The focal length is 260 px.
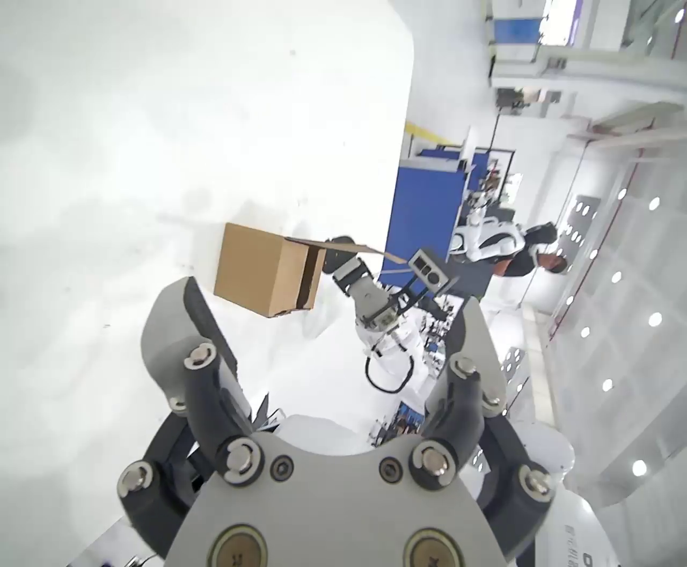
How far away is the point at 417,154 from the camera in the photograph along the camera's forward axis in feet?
9.759

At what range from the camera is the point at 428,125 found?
10.090 feet

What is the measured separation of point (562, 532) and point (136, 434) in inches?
21.96

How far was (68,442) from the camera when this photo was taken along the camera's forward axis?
186mm

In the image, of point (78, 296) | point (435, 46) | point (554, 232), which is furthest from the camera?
point (435, 46)

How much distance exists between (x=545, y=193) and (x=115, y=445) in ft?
26.411

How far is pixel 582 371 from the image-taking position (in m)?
5.190

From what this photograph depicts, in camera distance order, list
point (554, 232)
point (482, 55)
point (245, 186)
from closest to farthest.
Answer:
1. point (245, 186)
2. point (554, 232)
3. point (482, 55)

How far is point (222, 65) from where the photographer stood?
0.215m

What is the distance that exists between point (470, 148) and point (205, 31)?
254.0 centimetres

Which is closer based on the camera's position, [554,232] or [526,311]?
[554,232]

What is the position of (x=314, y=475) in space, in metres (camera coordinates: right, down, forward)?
(-0.005, 0.042, 0.057)

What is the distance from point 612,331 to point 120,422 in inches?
290.13

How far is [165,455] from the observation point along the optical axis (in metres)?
0.071

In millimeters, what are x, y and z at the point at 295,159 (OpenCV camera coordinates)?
(-51, -172, 333)

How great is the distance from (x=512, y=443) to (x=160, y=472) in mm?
99

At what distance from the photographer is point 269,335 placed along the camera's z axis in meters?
0.394

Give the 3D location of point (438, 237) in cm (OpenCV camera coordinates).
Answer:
(48.9, -25.3, 120.3)

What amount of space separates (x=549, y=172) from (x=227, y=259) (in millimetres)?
7939

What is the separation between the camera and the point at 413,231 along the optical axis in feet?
4.098

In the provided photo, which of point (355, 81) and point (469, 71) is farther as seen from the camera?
point (469, 71)

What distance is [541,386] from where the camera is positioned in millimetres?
5788

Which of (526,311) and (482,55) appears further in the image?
(526,311)
